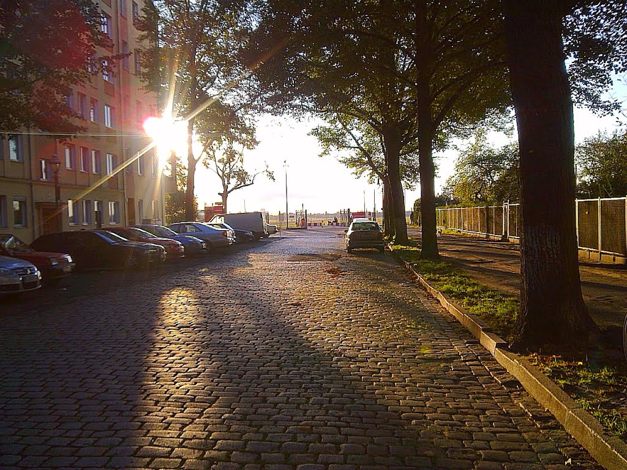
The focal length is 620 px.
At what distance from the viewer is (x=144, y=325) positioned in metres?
9.90

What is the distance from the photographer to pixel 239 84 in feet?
93.9

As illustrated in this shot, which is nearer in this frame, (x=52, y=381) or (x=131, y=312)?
(x=52, y=381)

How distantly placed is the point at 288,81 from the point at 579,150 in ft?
94.4

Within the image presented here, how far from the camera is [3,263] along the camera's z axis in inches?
511

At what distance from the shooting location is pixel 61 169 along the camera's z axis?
1364 inches

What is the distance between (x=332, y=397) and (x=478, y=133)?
37885 mm

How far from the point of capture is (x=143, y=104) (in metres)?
48.0

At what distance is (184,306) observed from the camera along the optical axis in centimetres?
1215

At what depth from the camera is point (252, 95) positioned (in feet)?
72.5

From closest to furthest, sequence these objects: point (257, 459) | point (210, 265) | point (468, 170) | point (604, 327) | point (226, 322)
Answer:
point (257, 459) → point (604, 327) → point (226, 322) → point (210, 265) → point (468, 170)

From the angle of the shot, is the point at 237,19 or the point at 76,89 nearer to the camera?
the point at 237,19

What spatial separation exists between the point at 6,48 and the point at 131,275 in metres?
7.80

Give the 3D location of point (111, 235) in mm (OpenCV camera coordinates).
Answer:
(-7078, 11, 21594)

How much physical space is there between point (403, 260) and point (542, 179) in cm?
1464

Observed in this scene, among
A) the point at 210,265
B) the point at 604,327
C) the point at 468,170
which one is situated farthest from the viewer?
the point at 468,170

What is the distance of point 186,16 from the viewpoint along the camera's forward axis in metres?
31.8

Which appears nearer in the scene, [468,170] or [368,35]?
[368,35]

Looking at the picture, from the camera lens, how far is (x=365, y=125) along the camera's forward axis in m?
37.6

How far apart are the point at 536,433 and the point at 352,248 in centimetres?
2338

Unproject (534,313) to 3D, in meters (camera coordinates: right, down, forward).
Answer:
(2.55, 0.90, 7.10)

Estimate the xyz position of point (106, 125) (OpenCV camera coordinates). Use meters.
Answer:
(-13.84, -7.32, 41.22)

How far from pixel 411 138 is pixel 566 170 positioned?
26.2 meters
